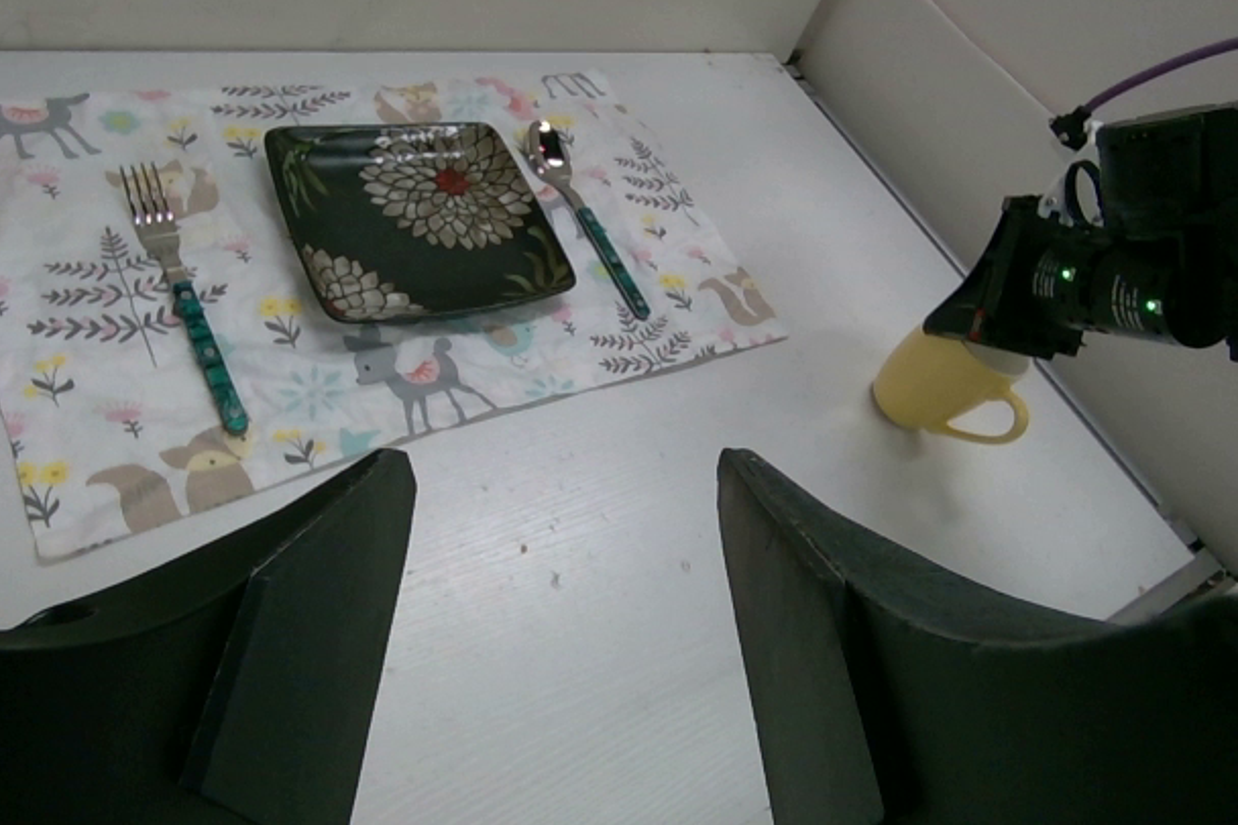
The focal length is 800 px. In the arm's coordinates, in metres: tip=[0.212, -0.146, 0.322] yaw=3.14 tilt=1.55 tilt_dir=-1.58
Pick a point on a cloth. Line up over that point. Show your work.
Cloth: pixel (123, 451)
Going straight down, the gripper lands at: (383, 790)
Error right in the picture ≈ -0.168 m
Error up in the picture ≈ 0.160 m
Picture right, in the arm's axes = (cos(yaw), sin(yaw)) = (cos(3.14), sin(3.14)) = (-1.000, 0.002)
Picture up, in the arm's axes = (-sin(yaw), cos(yaw)) = (-0.002, -1.000)
Move = error right × picture right + error up × picture up = -0.168 × (-1.000, 0.002) + 0.160 × (-0.002, -1.000) = (0.168, -0.160) m
Goal = tip + move = (0.212, -0.146) + (0.168, -0.160) = (0.380, -0.306) m
Length of the move = √(0.168² + (-0.160)²) = 0.232 m
Lined up already (within 0.02 m)? 0.232 ≥ 0.02, so no
